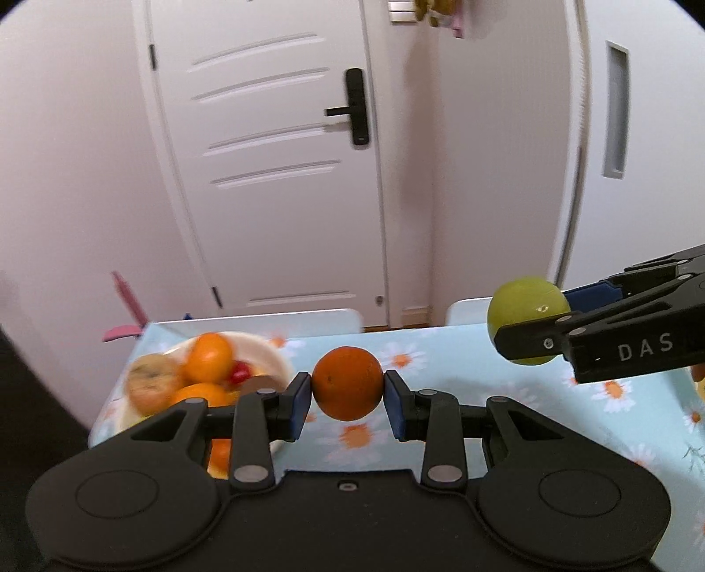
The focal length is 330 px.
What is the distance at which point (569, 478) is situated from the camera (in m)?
0.051

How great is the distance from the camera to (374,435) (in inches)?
11.16

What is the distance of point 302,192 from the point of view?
1161 mm

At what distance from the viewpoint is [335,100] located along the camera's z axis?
95.4cm

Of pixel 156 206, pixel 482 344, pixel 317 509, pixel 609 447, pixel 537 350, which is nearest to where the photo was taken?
pixel 317 509

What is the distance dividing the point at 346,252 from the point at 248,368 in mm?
1018

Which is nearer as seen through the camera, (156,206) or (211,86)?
(211,86)

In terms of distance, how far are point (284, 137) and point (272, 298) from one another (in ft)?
2.318

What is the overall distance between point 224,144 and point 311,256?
1.865 feet

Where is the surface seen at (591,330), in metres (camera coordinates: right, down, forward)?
(0.079, 0.008, 0.086)

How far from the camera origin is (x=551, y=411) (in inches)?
10.67

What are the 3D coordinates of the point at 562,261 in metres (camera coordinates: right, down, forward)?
(0.326, -0.067, 0.424)

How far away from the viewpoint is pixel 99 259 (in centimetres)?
75.3

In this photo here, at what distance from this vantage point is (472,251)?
2.636ft

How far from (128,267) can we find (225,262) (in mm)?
482

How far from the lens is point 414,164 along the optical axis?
1.091 metres

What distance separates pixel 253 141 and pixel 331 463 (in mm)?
1110

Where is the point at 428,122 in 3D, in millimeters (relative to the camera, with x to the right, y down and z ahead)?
(277, -636, 993)

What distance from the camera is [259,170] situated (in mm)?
1106

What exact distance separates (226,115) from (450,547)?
125.7cm

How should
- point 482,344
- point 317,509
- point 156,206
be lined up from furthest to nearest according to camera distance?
1. point 156,206
2. point 482,344
3. point 317,509

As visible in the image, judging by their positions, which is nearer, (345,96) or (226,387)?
(226,387)

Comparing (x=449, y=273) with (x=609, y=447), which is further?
(x=449, y=273)
